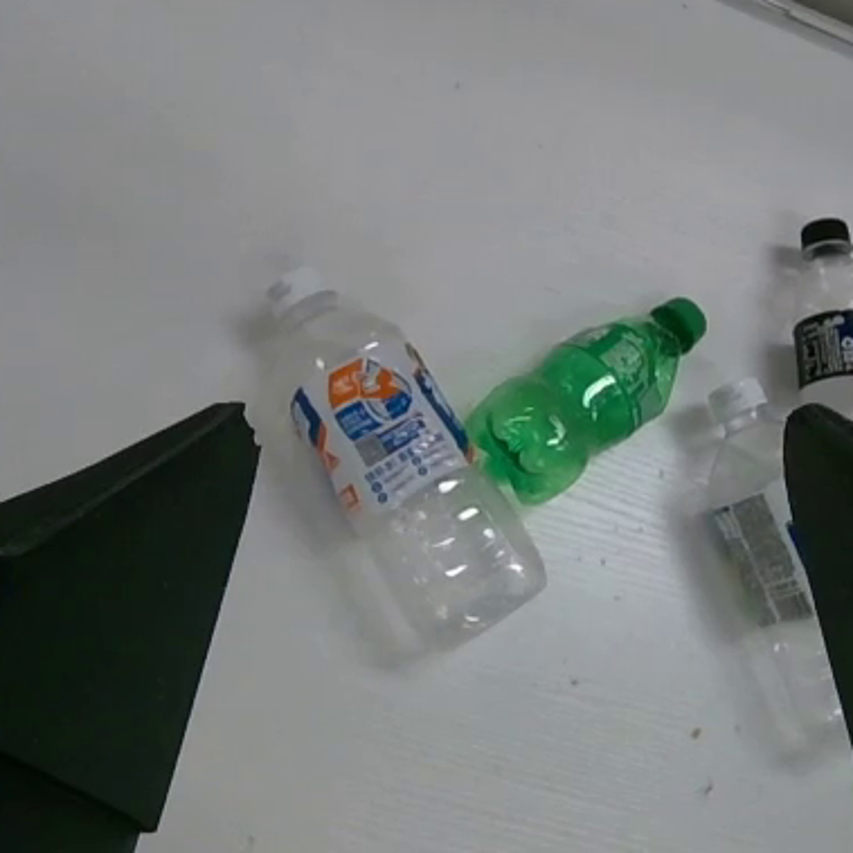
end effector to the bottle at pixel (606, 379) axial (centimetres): 18.1
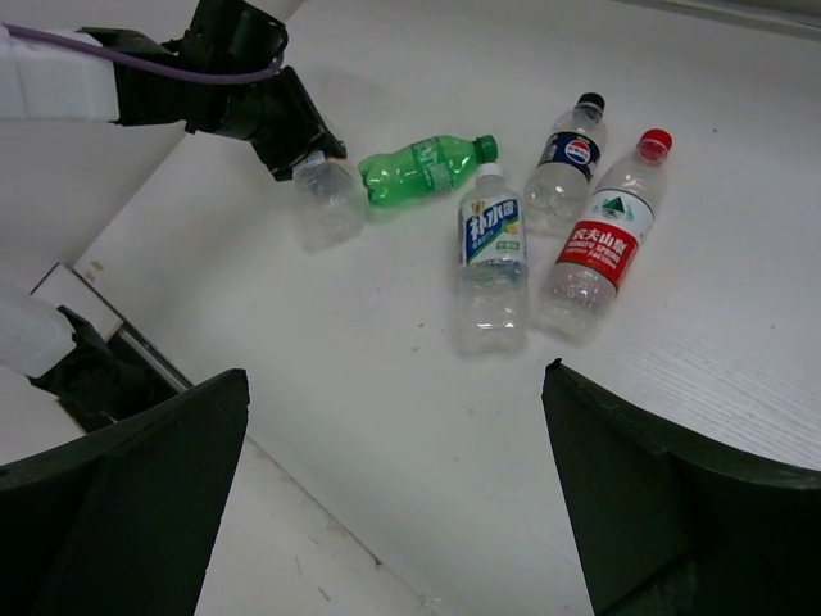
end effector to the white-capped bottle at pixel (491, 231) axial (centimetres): 29.1
